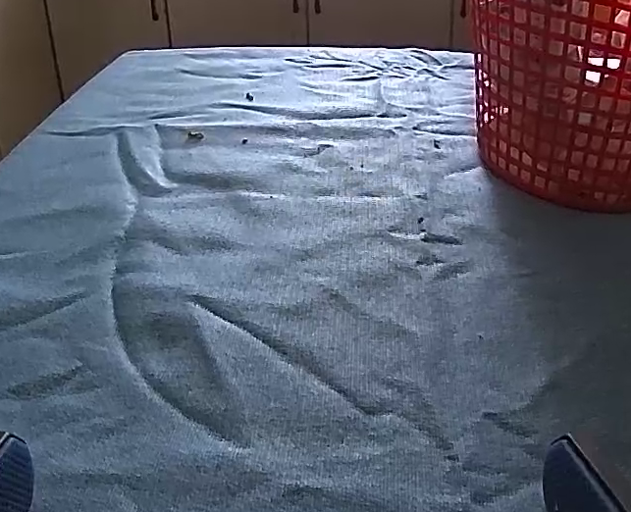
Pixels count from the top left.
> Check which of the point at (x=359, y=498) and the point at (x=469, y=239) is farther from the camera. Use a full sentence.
When the point at (x=359, y=498) and the point at (x=469, y=239) are compared by camera distance, the farther is the point at (x=469, y=239).
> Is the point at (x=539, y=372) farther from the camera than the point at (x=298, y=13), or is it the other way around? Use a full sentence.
Measured from the camera, the farther of the point at (x=539, y=372) and the point at (x=298, y=13) is the point at (x=298, y=13).
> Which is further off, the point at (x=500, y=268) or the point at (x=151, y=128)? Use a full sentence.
Comparing how far the point at (x=500, y=268) and the point at (x=151, y=128) are from the camera, the farther is the point at (x=151, y=128).
